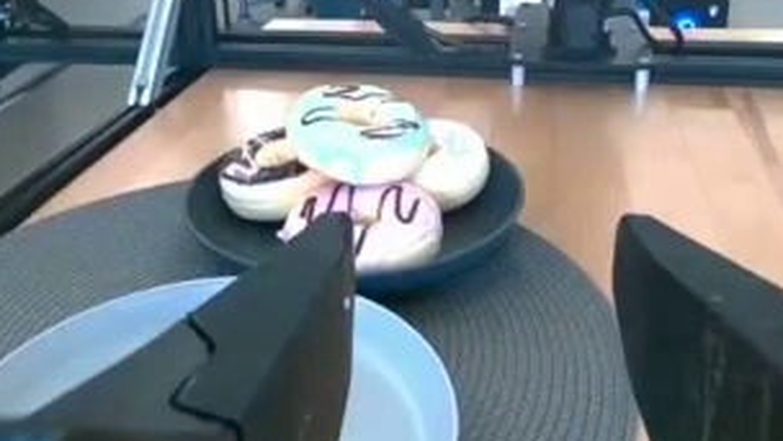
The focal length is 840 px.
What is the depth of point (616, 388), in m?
0.363
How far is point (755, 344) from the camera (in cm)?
7.1
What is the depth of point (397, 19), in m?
0.790
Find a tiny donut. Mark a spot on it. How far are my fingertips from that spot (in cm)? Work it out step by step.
Where the fingertips would meet: pixel (481, 275), depth ≈ 10.9 cm
Tiny donut: pixel (359, 135), depth ≈ 46.6 cm
Forward = object depth - fingertip depth = 46.6 - 10.9 = 35.7 cm
Right of the fingertips ≈ -3.3 cm
Down from the fingertips ≈ -1.7 cm
Total distance = √(forward² + right² + down²) = √(35.7² + (-3.3)² + (-1.7)²) = 35.9 cm
